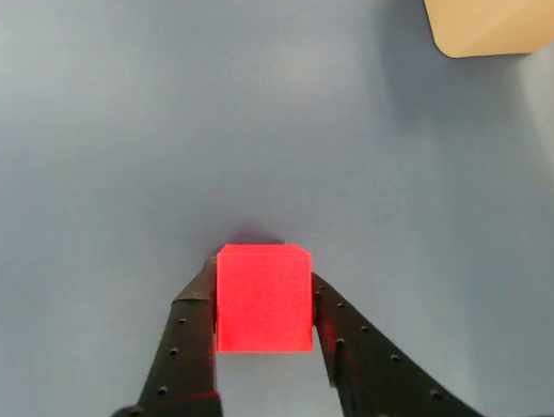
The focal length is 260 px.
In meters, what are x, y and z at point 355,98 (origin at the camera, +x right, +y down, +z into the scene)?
(0.045, -0.062, 0.152)

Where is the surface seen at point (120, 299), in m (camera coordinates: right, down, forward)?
(-0.082, 0.048, 0.132)

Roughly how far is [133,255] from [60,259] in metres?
0.04

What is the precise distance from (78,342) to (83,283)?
0.03 metres

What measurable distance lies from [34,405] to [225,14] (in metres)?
0.23

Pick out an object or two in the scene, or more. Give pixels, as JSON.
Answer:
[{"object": "mat", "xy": [77, 99]}]

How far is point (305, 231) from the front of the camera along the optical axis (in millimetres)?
150

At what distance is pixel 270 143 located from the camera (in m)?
0.14

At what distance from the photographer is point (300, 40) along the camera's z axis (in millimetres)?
145

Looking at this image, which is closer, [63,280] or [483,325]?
[63,280]

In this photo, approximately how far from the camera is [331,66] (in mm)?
149

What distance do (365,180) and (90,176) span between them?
14.9 cm

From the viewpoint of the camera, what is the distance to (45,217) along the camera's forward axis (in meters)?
0.12

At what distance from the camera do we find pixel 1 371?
0.12 metres

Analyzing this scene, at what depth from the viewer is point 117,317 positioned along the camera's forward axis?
133mm

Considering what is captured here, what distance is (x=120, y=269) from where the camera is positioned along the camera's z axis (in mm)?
131
